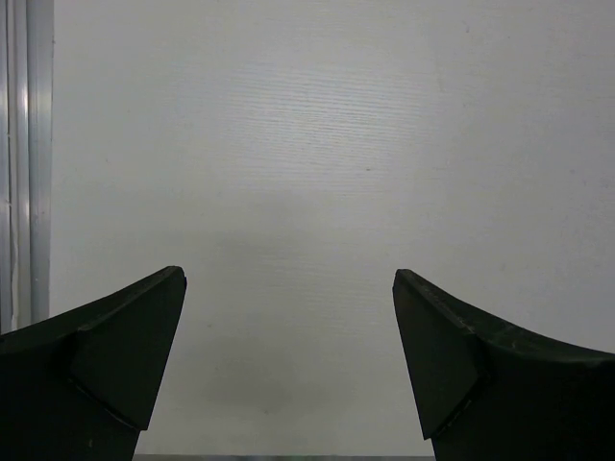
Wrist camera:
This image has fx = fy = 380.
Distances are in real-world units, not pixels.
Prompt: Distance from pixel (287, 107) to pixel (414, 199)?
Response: ~15.3 cm

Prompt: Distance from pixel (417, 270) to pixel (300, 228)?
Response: ~12.5 cm

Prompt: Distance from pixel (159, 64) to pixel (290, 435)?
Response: ~38.4 cm

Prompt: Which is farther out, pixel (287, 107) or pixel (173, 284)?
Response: pixel (287, 107)

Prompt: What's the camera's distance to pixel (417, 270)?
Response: ~37.8 cm

